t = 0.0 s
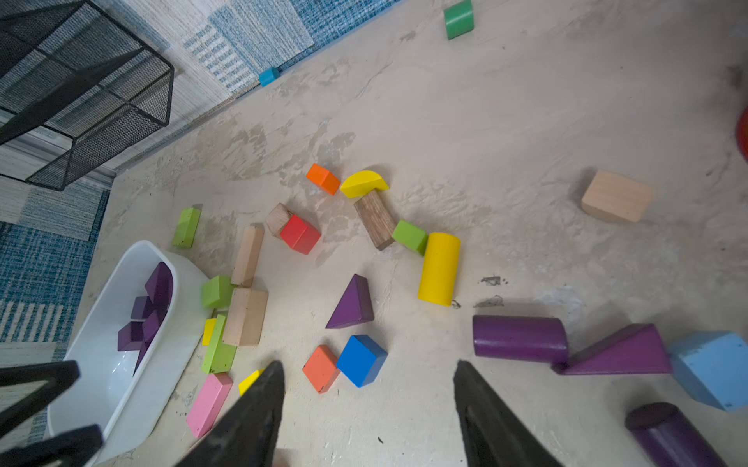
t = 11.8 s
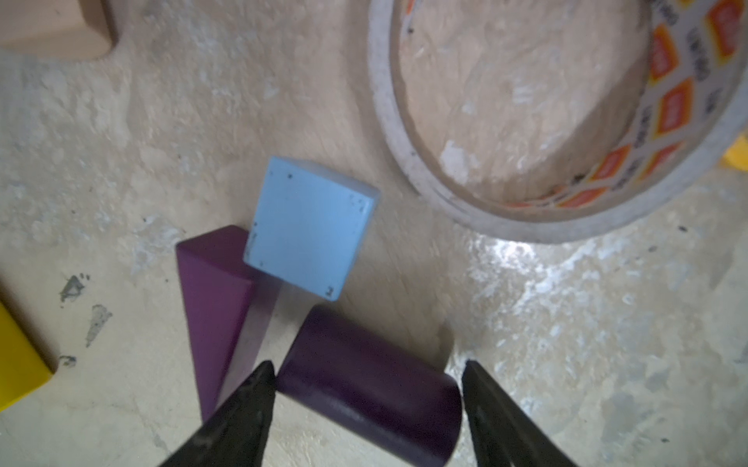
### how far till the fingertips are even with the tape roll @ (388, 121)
0.012 meters

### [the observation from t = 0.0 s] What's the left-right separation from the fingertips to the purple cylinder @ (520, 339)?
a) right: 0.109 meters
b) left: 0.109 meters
a)

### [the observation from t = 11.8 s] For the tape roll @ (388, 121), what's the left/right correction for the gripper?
Right: 0.004 meters

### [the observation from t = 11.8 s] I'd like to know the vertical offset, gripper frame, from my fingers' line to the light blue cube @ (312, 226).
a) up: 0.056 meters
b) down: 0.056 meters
a)

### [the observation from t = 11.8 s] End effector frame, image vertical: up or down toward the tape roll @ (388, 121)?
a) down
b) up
b)

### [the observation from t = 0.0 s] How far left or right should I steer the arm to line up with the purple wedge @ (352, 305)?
Left: 0.018 meters

